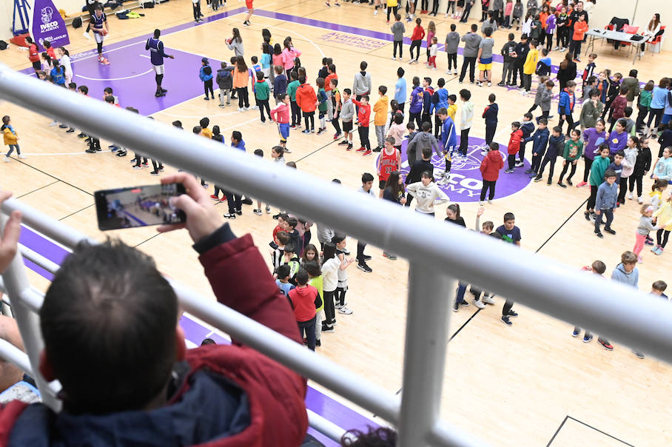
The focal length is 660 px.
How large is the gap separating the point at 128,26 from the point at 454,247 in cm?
2564

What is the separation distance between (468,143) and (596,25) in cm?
987

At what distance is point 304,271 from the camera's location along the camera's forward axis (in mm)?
8553

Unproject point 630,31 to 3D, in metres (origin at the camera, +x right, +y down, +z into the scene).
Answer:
(9.12, -5.92, 20.97)

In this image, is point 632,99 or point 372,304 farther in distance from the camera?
point 632,99

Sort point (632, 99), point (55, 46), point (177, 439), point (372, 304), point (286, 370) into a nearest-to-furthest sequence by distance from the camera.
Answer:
point (177, 439) < point (286, 370) < point (372, 304) < point (632, 99) < point (55, 46)

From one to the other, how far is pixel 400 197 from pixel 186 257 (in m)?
3.87

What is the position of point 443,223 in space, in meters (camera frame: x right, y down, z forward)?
(0.14, 0.00, 0.90)

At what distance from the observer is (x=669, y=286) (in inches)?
420

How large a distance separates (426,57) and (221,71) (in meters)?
7.25

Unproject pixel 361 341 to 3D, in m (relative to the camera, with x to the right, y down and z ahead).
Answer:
(0.36, 1.70, 9.45)

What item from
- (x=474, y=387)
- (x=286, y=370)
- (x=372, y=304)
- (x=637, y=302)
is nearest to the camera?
(x=637, y=302)

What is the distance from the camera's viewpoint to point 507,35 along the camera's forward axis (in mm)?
23735

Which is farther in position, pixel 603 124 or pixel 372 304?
pixel 603 124

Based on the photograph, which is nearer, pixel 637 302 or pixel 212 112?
pixel 637 302

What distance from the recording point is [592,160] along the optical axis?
42.9 ft

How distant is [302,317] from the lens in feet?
27.7

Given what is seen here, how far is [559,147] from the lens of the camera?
13487 millimetres

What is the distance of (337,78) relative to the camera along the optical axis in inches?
649

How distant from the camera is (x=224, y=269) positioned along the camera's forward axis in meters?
1.31

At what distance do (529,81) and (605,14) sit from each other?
6.07 m

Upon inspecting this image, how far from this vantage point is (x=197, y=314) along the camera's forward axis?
1.27 meters

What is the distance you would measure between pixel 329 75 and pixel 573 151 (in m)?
5.83
